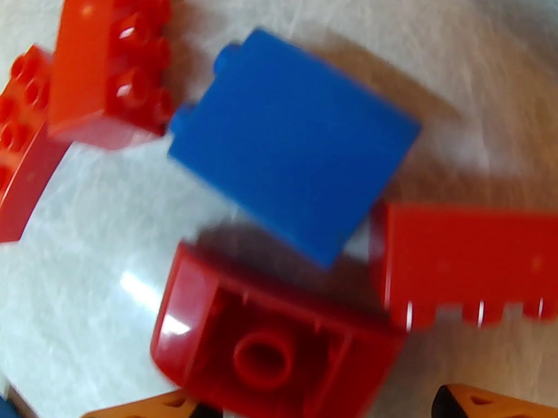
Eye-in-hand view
Input: Which direction, right or left, takes the gripper farther from the red oblong lego at (506, 267)?
Output: left
Input: The red oblong lego at (506, 267) is fixed in place; which horizontal direction should the blue lego at (293, 141) be shifted to reach it?
Output: right
Input: Which is closer to the gripper's fingertips, the dark red lego at (270, 343) or the long red lego at (110, 38)?
Output: dark red lego
Input: Vertically in the frame, which direction is the blue lego at (293, 141) from the dark red lego at (270, 343): down or up?
Output: up
Input: Relative to the photo, should the red oblong lego at (506, 267) be pushed down or up so it arrives at the dark red lego at (270, 343)?
Output: down
